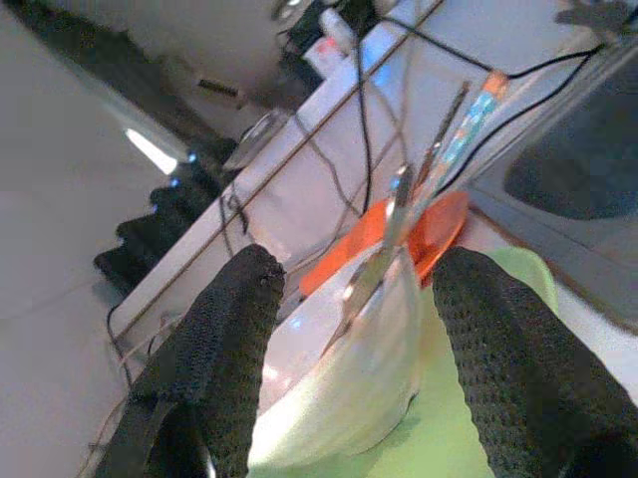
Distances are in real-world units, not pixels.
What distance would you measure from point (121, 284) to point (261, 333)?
0.78m

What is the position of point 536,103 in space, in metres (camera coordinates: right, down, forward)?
(0.284, -0.183, 0.530)

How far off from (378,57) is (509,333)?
557 mm

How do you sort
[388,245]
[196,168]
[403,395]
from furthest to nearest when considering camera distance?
[196,168] → [403,395] → [388,245]

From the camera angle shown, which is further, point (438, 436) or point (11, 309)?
point (11, 309)

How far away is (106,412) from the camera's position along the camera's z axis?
2.087ft

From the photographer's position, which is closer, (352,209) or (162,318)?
(352,209)

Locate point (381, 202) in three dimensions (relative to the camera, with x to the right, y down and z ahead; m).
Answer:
(0.076, -0.050, 0.522)

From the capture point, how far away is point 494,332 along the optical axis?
7.1 cm

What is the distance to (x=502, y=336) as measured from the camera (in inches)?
2.71

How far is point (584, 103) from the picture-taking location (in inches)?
18.05

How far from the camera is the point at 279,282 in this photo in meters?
0.10

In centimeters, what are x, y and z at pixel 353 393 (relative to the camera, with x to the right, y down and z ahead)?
(1.4, 6.9, 18.2)

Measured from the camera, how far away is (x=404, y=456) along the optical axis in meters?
0.18

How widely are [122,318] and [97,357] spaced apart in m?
0.07

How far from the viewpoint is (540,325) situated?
0.07 m

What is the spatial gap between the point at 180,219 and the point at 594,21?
2.170 ft

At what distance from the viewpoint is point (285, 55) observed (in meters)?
0.65

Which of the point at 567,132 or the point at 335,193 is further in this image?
the point at 335,193

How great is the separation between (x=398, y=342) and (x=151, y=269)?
0.65m

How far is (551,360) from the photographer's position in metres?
0.06

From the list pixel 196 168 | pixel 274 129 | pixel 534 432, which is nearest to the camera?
pixel 534 432

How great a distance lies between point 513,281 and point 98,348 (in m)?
0.79
